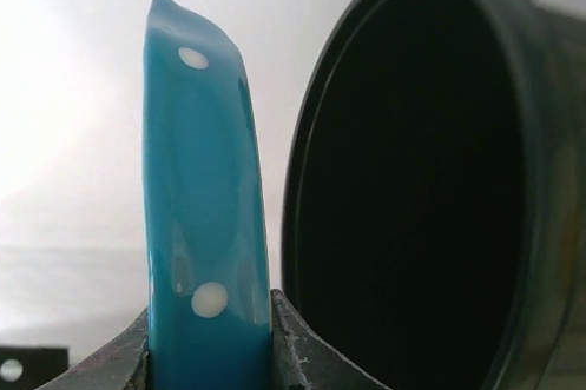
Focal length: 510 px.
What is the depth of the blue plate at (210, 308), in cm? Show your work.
Physical span: about 2.5 cm
Opposite edges: (149, 251), (266, 247)
Span in pixels = sqrt((266 - 149)^2 + (251 - 247)^2) = 117 px
Depth = focal length * physical span / span in pixels = 510 * 2.5 / 117 = 10.9 cm
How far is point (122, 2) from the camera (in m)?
0.385
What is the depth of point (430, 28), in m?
0.277
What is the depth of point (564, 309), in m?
0.148
